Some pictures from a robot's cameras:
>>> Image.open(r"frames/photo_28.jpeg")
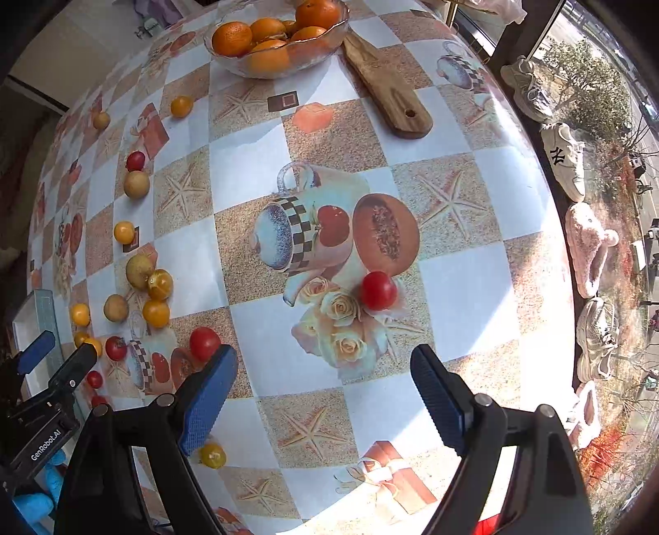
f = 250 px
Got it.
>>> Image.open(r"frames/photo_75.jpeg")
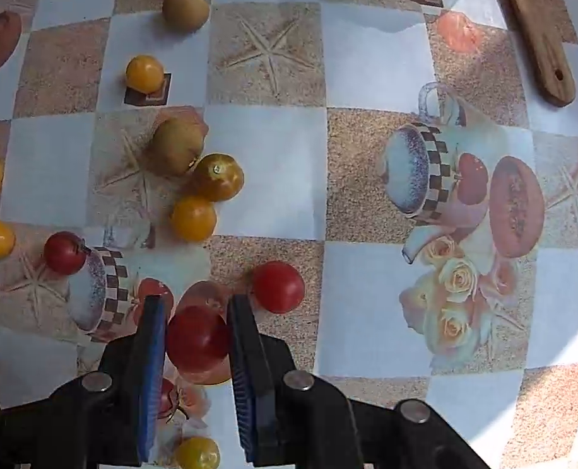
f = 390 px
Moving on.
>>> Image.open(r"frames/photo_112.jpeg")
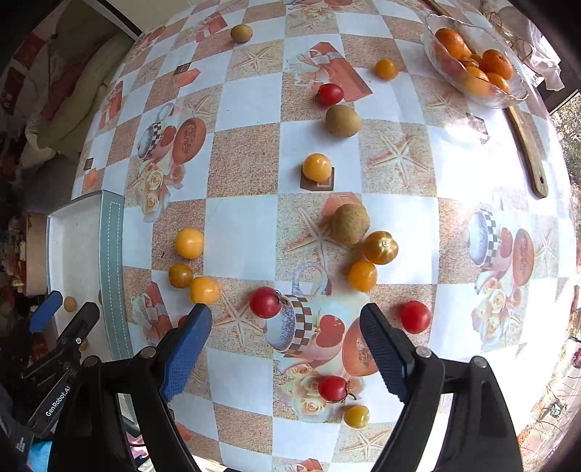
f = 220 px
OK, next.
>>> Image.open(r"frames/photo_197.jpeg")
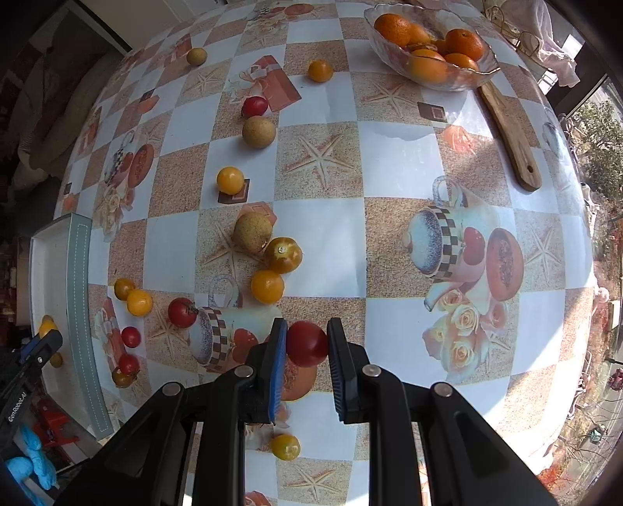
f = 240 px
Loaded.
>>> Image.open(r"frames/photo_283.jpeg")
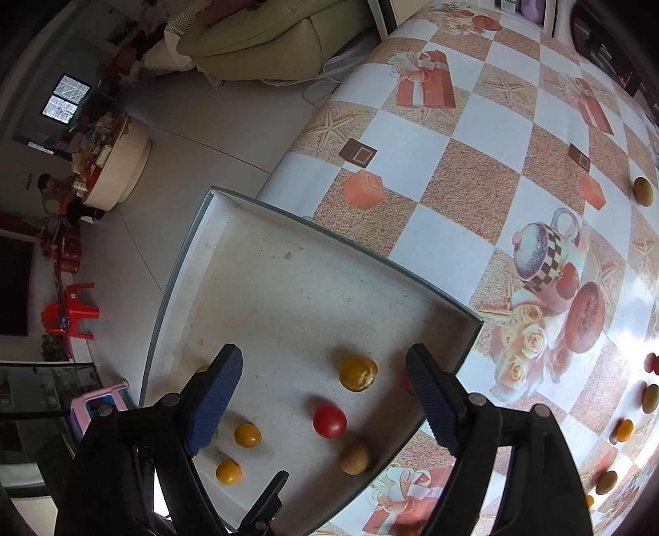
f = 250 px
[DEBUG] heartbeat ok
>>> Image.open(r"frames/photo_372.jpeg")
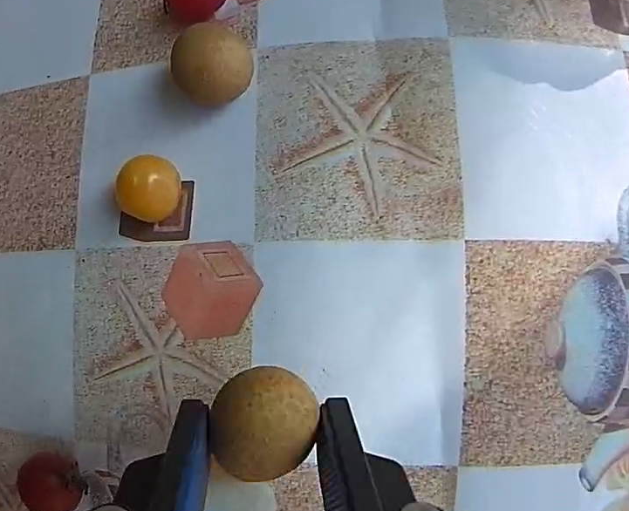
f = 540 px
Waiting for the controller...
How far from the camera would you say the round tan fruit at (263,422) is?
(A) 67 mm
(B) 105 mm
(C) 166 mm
B
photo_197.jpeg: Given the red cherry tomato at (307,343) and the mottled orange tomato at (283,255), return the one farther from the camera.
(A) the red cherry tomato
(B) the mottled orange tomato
B
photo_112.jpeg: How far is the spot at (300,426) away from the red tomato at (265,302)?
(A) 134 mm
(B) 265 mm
A
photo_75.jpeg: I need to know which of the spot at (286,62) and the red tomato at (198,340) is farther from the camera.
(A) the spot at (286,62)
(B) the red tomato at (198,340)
A
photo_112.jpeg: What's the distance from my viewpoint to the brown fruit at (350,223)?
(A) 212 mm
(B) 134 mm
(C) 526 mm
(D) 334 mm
B
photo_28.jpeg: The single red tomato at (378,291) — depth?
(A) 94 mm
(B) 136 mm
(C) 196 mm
B
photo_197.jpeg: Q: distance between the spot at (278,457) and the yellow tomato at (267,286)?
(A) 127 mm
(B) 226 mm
A
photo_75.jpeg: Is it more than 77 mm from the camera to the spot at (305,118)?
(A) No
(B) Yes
B
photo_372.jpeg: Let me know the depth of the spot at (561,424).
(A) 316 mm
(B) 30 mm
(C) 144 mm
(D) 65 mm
C
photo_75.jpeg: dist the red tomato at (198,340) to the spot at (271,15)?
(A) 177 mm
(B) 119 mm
A
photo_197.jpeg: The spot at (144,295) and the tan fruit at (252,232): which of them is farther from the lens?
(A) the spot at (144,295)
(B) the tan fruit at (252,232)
A
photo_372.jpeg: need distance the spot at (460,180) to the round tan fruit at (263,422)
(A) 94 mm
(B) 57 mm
A
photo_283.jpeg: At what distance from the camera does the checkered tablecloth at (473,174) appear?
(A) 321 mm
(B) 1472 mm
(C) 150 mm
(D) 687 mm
C
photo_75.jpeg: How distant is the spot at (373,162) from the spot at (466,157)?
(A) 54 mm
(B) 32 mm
A
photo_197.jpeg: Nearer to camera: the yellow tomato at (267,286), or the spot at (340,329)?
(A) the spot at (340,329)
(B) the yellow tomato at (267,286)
A
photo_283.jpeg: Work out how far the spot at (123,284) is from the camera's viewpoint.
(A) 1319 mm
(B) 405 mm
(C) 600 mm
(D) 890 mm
A
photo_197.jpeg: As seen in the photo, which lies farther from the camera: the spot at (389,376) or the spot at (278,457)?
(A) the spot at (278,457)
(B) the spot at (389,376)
A
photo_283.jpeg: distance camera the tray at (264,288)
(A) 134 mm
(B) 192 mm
B
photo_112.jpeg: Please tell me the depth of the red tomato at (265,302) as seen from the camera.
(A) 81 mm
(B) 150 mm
B
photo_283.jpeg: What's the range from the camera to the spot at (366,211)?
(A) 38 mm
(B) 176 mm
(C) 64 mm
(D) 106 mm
B
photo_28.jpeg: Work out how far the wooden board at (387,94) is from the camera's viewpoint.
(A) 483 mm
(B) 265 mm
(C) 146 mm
C
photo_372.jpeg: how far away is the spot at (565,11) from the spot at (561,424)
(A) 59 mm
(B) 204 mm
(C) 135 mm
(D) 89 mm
C
